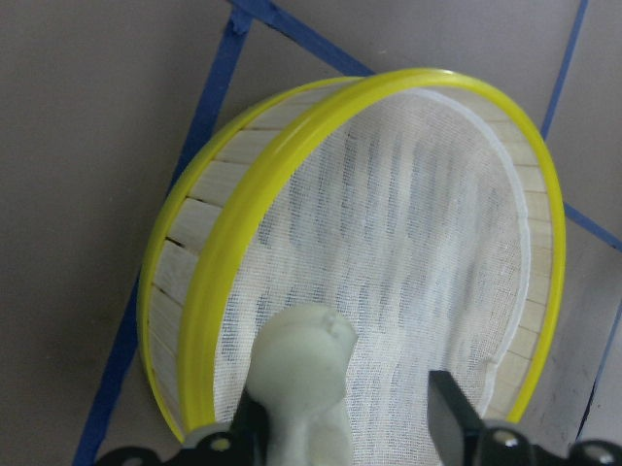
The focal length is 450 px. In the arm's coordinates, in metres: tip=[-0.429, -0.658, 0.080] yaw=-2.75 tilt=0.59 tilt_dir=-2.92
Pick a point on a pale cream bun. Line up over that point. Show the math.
Pale cream bun: pixel (302, 379)
Going straight down, the gripper lands at: (251, 324)
Offset right in the picture ≈ -0.023 m (measured in the arm's xy plane; from this camera angle, the point appears right of the landing spot)
Offset up in the picture ≈ 0.017 m (measured in the arm's xy plane; from this camera angle, the point appears below the landing spot)
Picture right, in the arm's axes = (cos(yaw), sin(yaw)) = (cos(-2.75), sin(-2.75)) = (-0.924, -0.382)
Picture up, in the arm's axes = (-sin(yaw), cos(yaw)) = (0.382, -0.924)
Move = offset right · picture right + offset up · picture up = -0.023 · (-0.924, -0.382) + 0.017 · (0.382, -0.924) = (0.028, -0.007) m
Target = tip + move = (-0.429, -0.658) + (0.028, -0.007) = (-0.401, -0.665) m
Distance to move = √(0.028² + (-0.007)²) = 0.029 m
Lined up before the move (within 0.02 m)? 0.029 ≥ 0.02, so no
